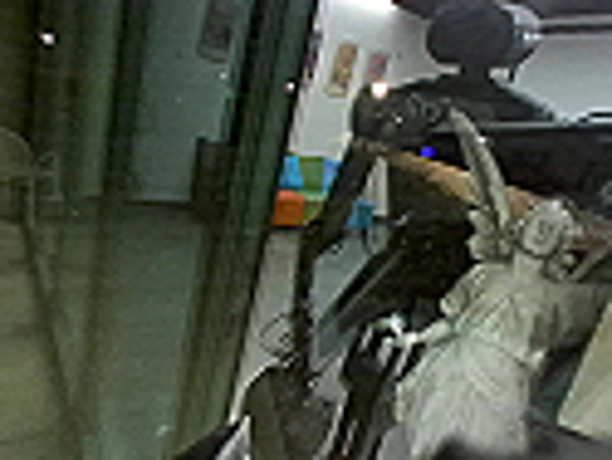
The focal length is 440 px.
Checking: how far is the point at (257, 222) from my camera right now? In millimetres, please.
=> 896
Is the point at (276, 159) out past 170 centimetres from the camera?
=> No
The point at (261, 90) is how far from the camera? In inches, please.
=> 31.4
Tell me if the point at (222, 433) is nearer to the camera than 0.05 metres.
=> No
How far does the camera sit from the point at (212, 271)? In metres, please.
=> 0.916
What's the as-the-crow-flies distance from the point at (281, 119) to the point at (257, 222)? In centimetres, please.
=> 20.9
